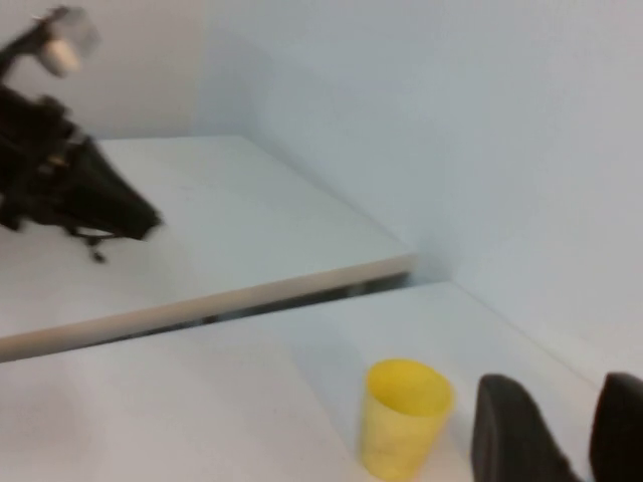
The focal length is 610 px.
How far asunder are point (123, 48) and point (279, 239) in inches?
24.56

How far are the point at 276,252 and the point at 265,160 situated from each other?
393 millimetres

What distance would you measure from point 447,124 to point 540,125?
146 millimetres

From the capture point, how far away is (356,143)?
3.286 feet

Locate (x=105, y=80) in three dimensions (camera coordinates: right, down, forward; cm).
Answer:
(-44.4, -36.1, 127.9)

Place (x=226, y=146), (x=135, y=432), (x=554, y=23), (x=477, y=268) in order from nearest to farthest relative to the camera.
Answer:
(x=135, y=432), (x=554, y=23), (x=477, y=268), (x=226, y=146)

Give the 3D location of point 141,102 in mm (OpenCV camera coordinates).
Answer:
(-392, -333, 1347)

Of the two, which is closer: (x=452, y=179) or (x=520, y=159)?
(x=520, y=159)

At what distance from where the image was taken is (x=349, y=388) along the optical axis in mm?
633

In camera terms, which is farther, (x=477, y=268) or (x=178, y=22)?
(x=178, y=22)

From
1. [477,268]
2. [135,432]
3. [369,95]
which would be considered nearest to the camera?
[135,432]

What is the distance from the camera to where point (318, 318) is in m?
0.742

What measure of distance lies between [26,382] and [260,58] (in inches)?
32.85

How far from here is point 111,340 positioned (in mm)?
719

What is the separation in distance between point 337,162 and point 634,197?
52.6cm

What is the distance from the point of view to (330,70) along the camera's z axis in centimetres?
103.2

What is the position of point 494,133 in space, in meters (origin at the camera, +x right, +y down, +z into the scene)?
(0.219, -0.152, 0.766)

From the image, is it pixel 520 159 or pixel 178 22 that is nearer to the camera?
pixel 520 159

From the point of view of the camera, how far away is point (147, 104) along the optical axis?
1358 millimetres

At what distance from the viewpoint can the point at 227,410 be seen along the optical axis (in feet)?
1.898

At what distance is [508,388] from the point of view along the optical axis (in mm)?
109

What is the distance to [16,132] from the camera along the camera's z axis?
0.387 meters

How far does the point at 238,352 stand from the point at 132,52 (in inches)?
34.26
